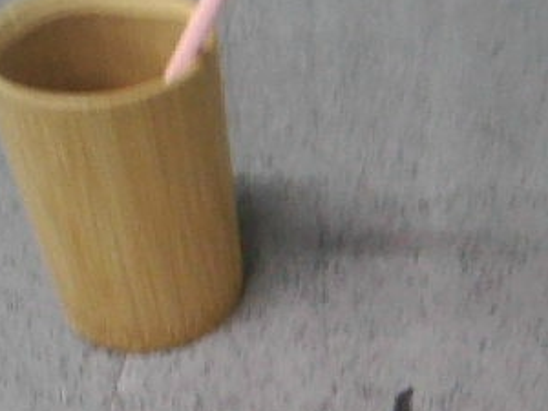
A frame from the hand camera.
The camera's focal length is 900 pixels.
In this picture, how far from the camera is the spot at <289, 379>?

It's roughly 367 millimetres from the lens.

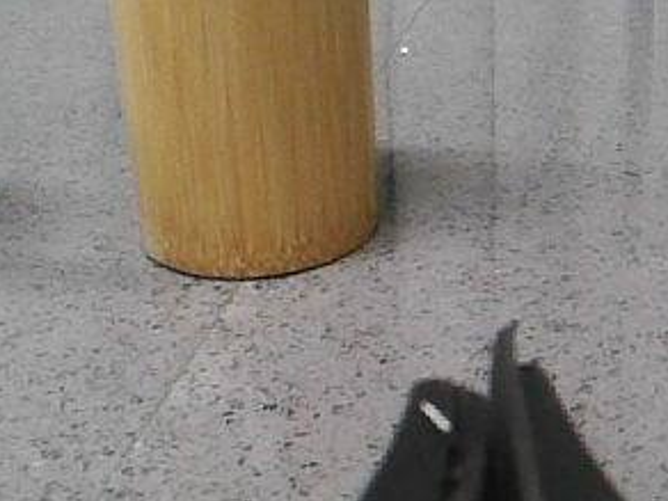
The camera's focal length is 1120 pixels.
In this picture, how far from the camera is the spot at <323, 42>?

It's roughly 334 millimetres from the lens.

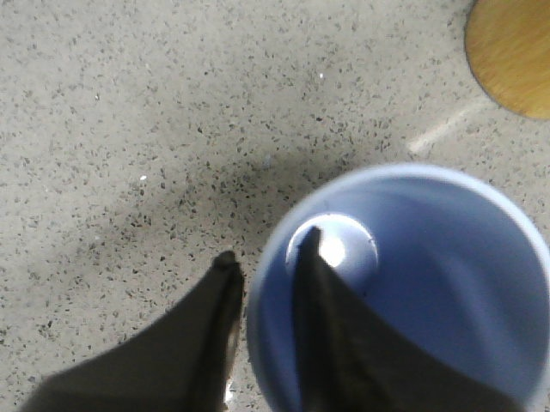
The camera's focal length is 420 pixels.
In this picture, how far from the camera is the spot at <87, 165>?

It's roughly 209 millimetres from the lens.

